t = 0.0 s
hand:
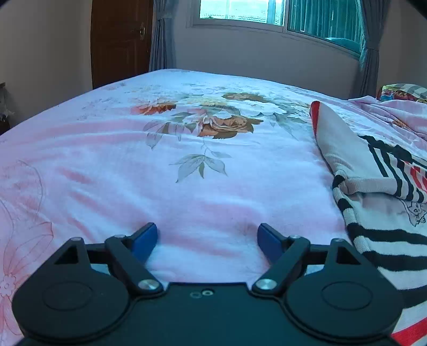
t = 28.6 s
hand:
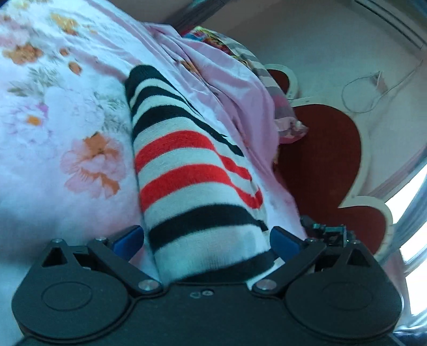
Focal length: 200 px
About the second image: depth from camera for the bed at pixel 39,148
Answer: The bed at pixel 39,148 lies at roughly 9 centimeters from the camera.
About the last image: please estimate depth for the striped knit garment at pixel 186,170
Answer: The camera is separated from the striped knit garment at pixel 186,170 by 15 centimeters.
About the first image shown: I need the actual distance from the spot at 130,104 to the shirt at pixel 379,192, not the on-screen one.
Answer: Taking depth into account, the spot at 130,104 and the shirt at pixel 379,192 are 46 centimeters apart.
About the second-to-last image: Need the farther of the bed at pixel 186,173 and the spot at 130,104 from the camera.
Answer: Comparing how far the bed at pixel 186,173 and the spot at 130,104 are from the camera, the farther is the spot at 130,104.
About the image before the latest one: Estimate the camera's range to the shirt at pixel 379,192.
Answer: From where the picture was taken, the shirt at pixel 379,192 is about 17 centimeters away.
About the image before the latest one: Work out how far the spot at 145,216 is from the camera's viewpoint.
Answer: Measured from the camera, the spot at 145,216 is 14 centimeters away.
